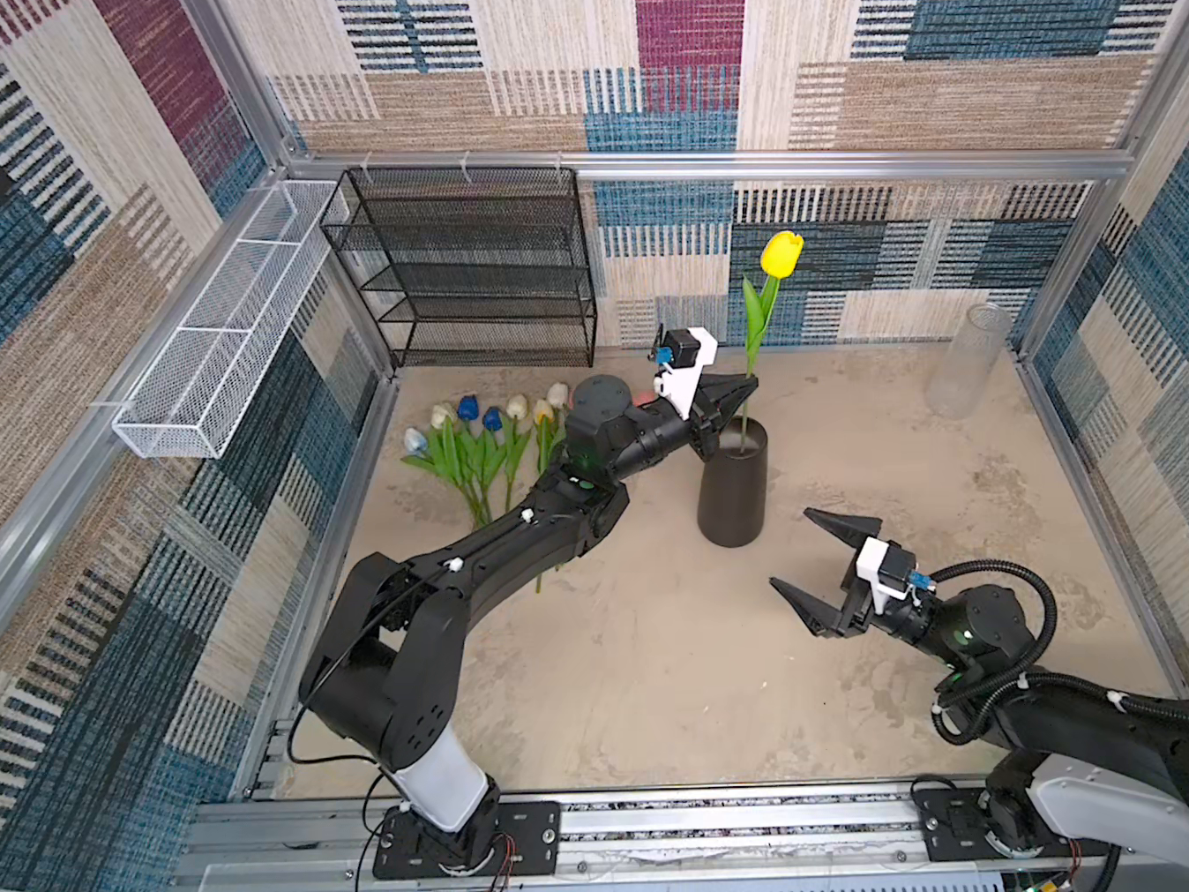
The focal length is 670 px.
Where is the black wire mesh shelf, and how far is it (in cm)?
(456, 276), 113.9 cm
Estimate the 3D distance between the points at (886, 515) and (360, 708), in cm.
77.5
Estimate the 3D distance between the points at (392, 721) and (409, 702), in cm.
1.7
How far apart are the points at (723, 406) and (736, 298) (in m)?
0.48
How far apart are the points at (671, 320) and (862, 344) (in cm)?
37.4
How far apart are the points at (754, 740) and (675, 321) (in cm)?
71.7
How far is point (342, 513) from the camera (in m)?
1.07
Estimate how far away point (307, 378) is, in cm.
101.9
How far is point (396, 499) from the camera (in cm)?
103.8
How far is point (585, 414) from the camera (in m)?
0.63
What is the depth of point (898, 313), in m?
1.24
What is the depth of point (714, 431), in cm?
70.7
